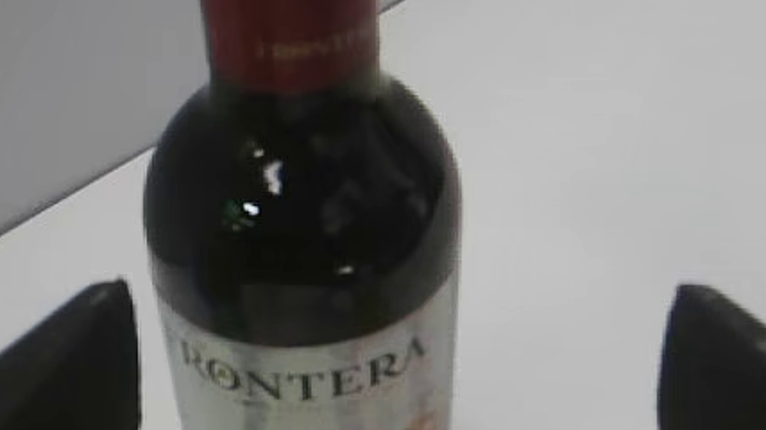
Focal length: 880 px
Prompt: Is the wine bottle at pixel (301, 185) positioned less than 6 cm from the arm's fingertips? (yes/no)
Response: Yes

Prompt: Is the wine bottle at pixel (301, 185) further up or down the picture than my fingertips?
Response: Up

